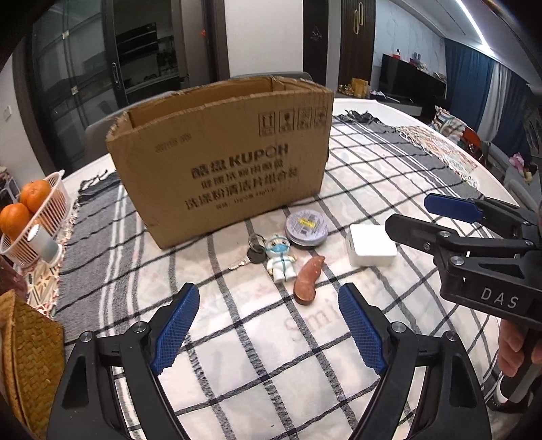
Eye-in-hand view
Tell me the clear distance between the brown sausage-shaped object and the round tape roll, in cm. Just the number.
1.4
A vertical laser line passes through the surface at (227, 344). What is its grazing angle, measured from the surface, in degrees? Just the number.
90
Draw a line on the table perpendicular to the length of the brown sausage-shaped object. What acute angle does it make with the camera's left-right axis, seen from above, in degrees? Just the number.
21
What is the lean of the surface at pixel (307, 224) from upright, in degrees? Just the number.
88
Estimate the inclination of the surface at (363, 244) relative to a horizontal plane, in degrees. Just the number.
2
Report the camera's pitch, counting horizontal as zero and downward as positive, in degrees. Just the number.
47
